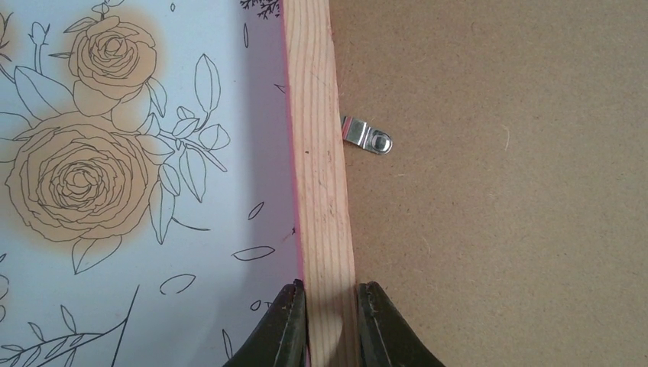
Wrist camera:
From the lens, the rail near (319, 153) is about 0.09 m away.
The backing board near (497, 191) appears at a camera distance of 0.11 m.
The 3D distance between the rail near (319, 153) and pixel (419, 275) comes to 0.05 m.
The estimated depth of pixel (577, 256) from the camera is 0.11 m.
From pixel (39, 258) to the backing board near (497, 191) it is 0.15 m.
